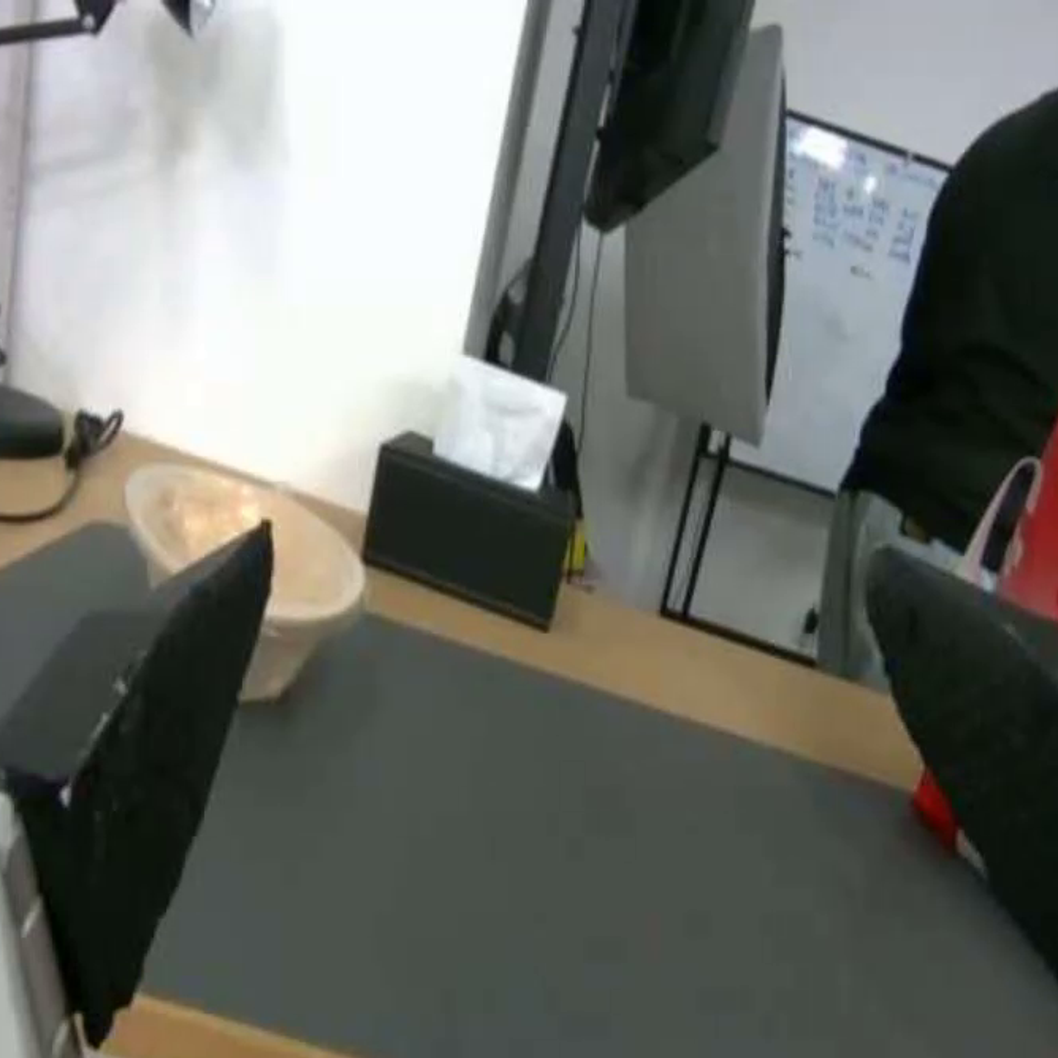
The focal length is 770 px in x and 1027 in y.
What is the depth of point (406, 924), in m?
0.359
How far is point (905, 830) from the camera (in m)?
0.608
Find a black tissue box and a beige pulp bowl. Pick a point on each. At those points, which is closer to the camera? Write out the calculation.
Black tissue box: at (485, 540), depth: about 74.7 cm
Beige pulp bowl: at (189, 512), depth: about 55.2 cm
Comparison: 55.2 < 74.7
Closer to the camera: beige pulp bowl
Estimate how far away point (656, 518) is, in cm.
322.8
